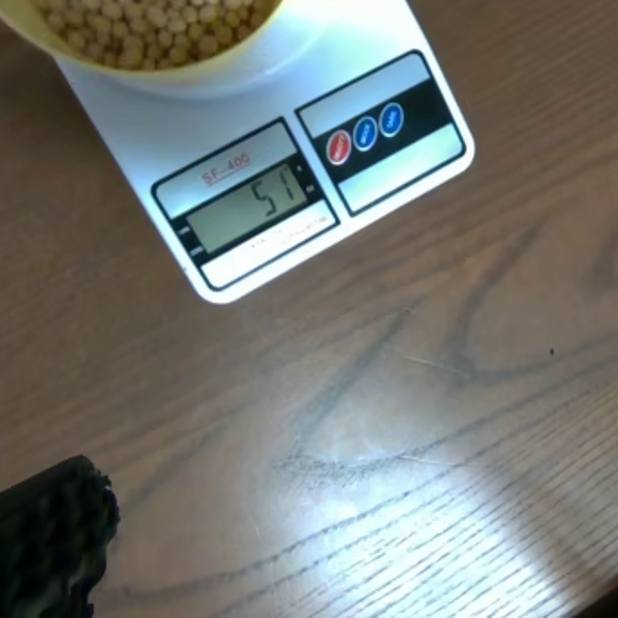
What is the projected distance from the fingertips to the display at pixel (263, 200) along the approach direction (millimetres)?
191
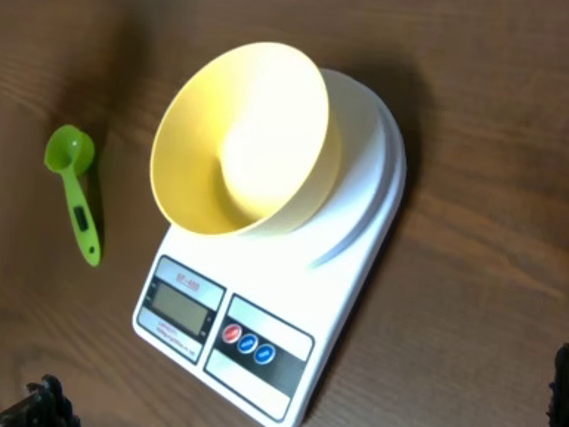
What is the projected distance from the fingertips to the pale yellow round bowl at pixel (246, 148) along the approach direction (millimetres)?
240
